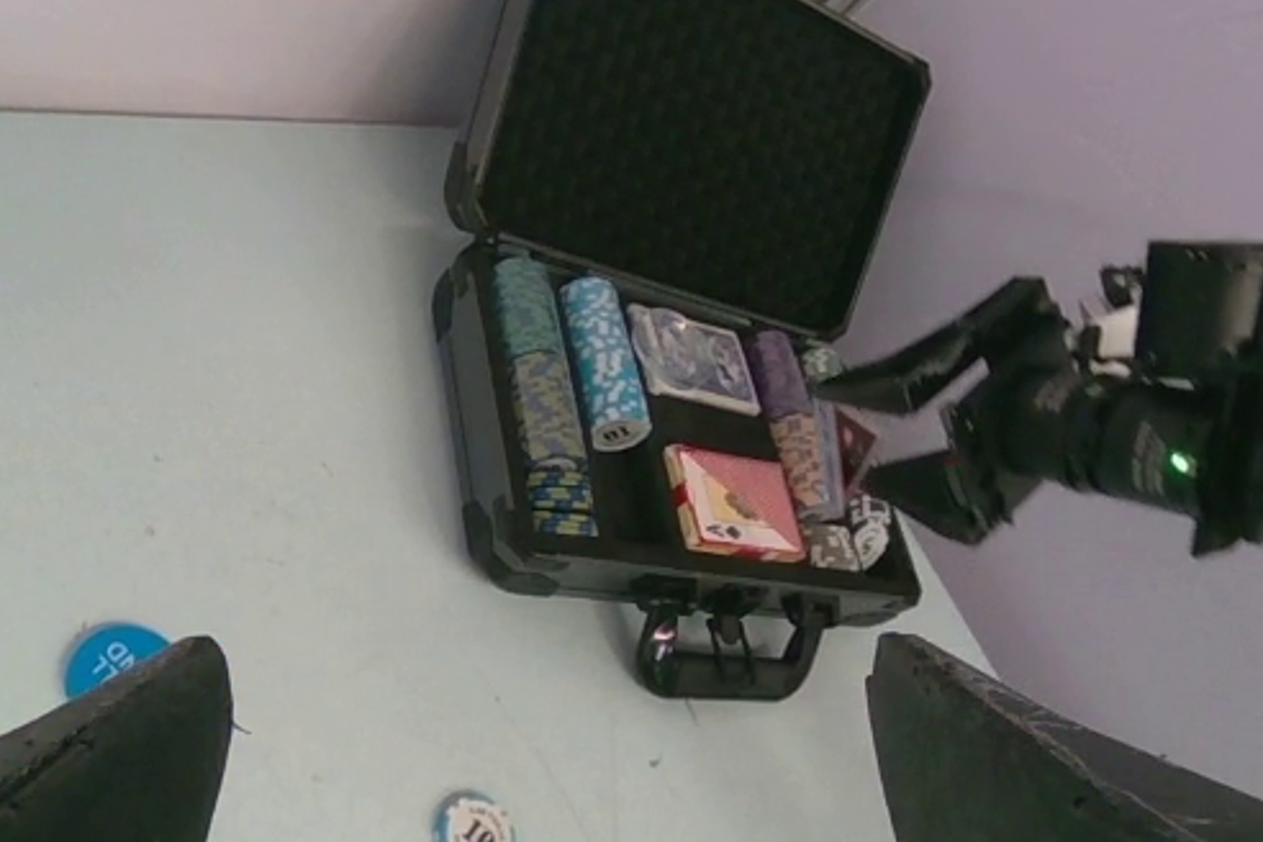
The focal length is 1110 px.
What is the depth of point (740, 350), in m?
0.747
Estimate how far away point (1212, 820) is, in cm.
8.3
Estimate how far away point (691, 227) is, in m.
0.738
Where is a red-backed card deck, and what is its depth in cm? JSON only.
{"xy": [730, 489], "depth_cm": 66.8}
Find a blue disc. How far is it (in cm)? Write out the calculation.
Pixel: (109, 637)
Edge pixels: (64, 674), (151, 628)
Size in the image = sqrt((151 - 64)**2 + (674 - 628)**2) = 98 px
True size ~ 3.9 cm
Distance from the camera = focal length * true size / size in the image = 1110 * 3.9 / 98 = 44.2 cm
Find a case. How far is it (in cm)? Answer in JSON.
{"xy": [691, 124], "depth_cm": 70.8}
